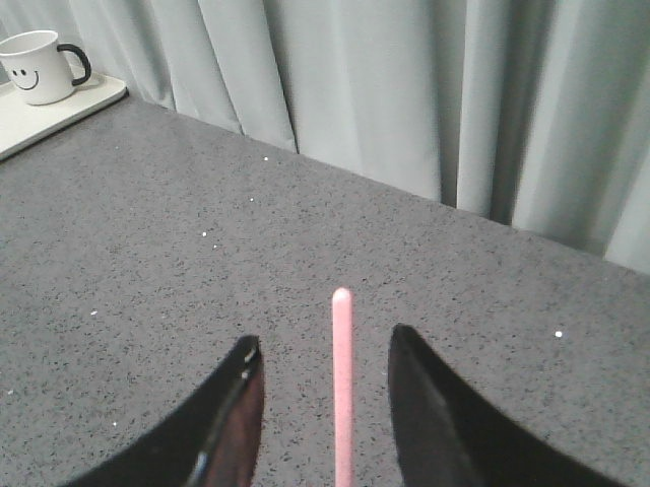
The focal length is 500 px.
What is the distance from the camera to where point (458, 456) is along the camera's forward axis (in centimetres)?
6.6

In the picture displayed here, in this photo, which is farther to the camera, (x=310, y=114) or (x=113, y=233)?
(x=310, y=114)

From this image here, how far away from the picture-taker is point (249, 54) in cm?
55.9

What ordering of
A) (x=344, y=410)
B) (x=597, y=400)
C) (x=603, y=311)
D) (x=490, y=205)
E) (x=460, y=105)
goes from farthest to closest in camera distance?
(x=490, y=205) > (x=460, y=105) > (x=603, y=311) > (x=597, y=400) > (x=344, y=410)

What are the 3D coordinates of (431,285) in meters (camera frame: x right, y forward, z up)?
(0.098, 0.449, -0.048)

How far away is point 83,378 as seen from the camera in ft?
1.340

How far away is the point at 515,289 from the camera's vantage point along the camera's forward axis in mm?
437

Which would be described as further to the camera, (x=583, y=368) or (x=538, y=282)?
(x=538, y=282)

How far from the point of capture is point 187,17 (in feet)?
1.928

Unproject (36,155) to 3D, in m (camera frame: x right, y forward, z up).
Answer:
(-0.392, 0.692, 0.104)

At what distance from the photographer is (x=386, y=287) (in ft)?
1.482

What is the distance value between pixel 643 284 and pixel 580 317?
0.070 meters

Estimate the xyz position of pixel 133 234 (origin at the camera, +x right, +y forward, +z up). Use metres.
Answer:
(-0.203, 0.543, -0.003)

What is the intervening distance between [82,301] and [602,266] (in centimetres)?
47.6

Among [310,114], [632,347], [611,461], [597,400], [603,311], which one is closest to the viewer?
[611,461]

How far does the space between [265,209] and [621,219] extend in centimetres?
34.3

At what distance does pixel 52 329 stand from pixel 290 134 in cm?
34.0

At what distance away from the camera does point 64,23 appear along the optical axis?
2.680 feet

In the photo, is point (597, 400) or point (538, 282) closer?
point (597, 400)

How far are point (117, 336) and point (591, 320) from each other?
0.397 metres

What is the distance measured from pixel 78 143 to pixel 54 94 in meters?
0.153

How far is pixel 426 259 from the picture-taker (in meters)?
0.474

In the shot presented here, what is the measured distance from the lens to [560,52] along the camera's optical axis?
0.389m
